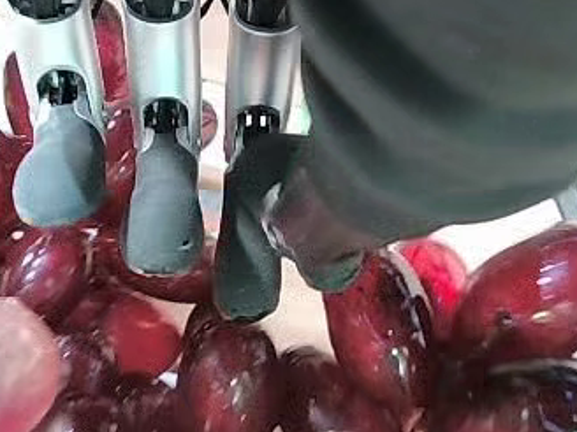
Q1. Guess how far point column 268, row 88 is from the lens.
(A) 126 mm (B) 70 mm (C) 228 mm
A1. (A) 126 mm

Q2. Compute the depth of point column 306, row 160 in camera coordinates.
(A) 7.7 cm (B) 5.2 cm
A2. (A) 7.7 cm

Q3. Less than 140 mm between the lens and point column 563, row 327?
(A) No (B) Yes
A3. (B) Yes

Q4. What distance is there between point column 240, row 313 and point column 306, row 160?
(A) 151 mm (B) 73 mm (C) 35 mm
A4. (C) 35 mm

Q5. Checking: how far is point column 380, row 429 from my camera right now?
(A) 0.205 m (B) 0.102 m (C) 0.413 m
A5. (B) 0.102 m

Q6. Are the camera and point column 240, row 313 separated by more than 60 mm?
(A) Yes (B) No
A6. (A) Yes

